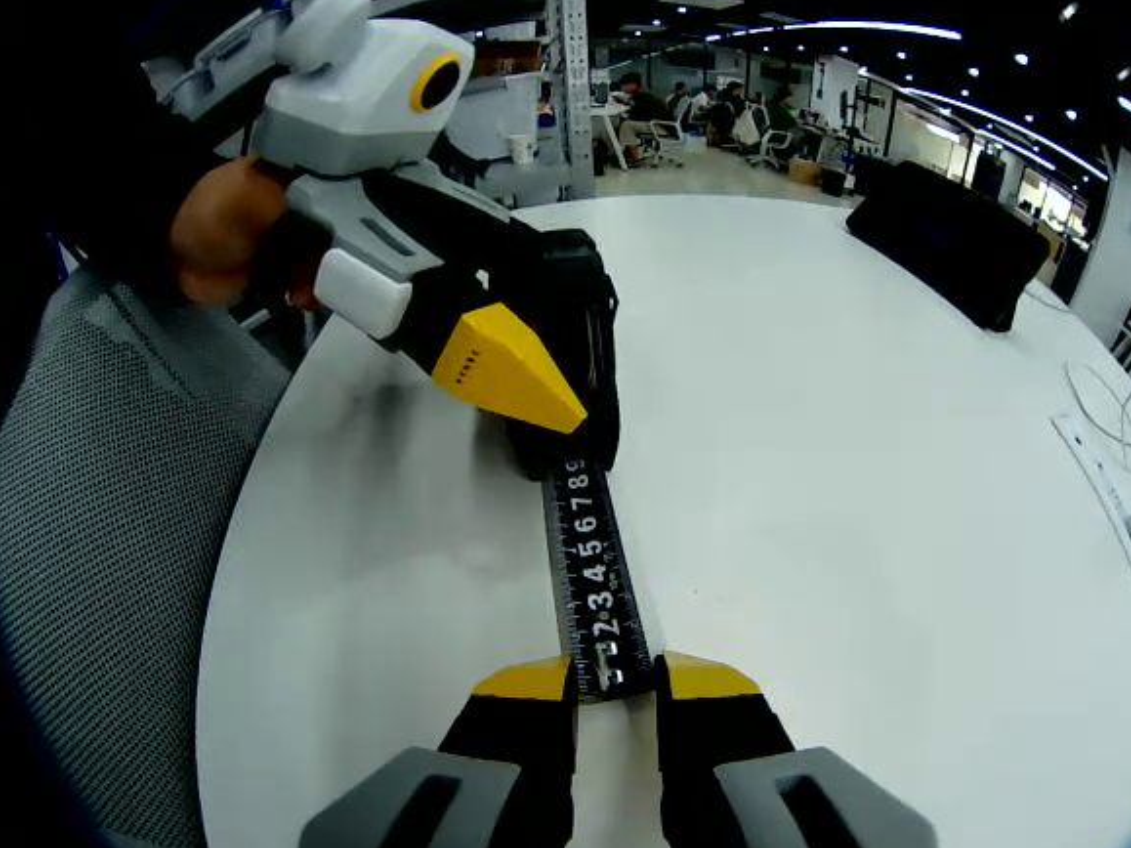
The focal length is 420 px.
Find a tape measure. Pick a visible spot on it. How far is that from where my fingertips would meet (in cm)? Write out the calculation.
Where the fingertips would meet: at (616, 652), depth ≈ 12.5 cm
Tape measure: at (598, 612), depth ≈ 12.0 cm
Ahead = object depth − fingertip depth = 12.0 − 12.5 = -0.5 cm
Right of the fingertips ≈ -0.6 cm
Down from the fingertips ≈ -1.6 cm
Straight-line distance = √(ahead² + right² + down²) = √((-0.5)² + (-0.6)² + (-1.6)²) = 1.8 cm
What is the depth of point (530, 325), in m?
0.132
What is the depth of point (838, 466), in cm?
16.8
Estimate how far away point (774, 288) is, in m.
0.273
